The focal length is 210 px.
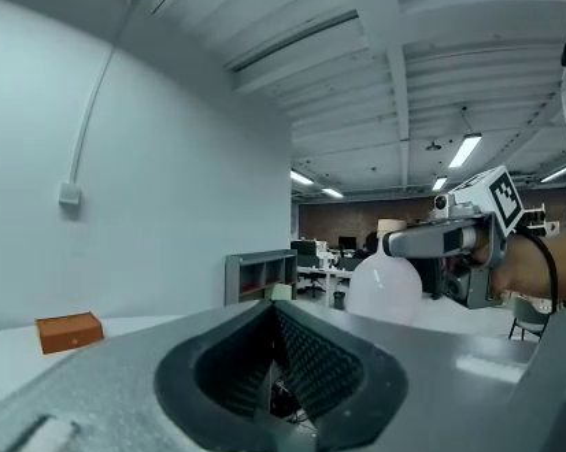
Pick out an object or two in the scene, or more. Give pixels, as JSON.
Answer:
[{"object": "orange box", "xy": [70, 333]}]

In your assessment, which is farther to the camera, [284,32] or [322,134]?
[322,134]

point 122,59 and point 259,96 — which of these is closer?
point 122,59

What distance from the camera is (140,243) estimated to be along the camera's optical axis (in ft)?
3.202

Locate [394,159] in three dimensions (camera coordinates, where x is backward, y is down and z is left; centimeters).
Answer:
(-363.4, -124.0, -216.3)

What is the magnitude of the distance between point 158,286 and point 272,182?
1.417 m

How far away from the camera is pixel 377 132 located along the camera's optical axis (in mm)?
2646

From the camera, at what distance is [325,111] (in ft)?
7.298

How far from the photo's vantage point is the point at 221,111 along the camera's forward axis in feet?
4.682

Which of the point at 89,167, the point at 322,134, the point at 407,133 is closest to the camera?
the point at 89,167

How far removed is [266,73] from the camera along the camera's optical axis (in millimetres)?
1364

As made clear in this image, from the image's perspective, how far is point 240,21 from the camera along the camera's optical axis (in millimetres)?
1005

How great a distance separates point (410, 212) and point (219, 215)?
551.0 centimetres

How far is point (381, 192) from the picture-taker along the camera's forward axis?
5308 mm

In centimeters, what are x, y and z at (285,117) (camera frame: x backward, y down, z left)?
(-230.6, -132.5, -4.7)

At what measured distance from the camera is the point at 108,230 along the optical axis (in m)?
0.827

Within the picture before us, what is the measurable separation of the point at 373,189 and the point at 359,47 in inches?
186.01

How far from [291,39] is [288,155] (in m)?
1.288
